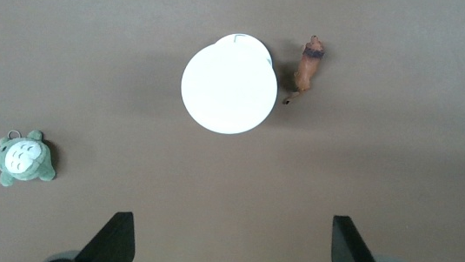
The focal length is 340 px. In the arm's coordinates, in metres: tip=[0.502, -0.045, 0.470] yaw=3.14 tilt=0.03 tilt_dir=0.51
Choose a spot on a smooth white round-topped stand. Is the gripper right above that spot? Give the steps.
Smooth white round-topped stand: pixel (229, 82)
Spot straight below the gripper: (256, 114)
Offset right in the image ≈ -0.025 m
Offset up in the image ≈ 0.067 m
Image right, in the arm's axes = (cos(yaw), sin(yaw)) = (cos(3.14), sin(3.14)) = (-1.000, 0.002)
Image up, in the arm's axes = (-sin(yaw), cos(yaw)) = (-0.002, -1.000)
Move = offset right · image right + offset up · image up = -0.025 · (-1.000, 0.002) + 0.067 · (-0.002, -1.000) = (0.025, -0.067) m
Goal = tip + move = (0.502, -0.045) + (0.025, -0.067) = (0.527, -0.112) m
Distance to move = √(0.025² + (-0.067)²) = 0.072 m
Lined up (within 0.02 m)? 0.072 ≥ 0.02, so no
